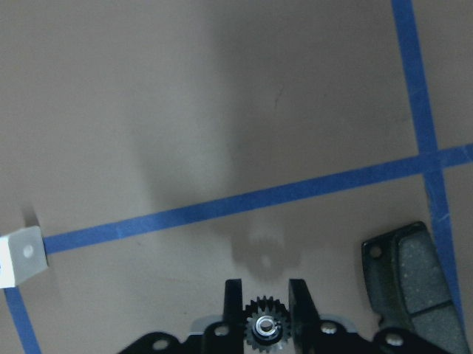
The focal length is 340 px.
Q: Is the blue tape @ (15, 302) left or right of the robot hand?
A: left
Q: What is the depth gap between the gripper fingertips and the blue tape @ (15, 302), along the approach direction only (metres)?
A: The blue tape @ (15, 302): 0.033 metres.
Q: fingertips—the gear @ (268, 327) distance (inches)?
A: roughly 0.5 inches
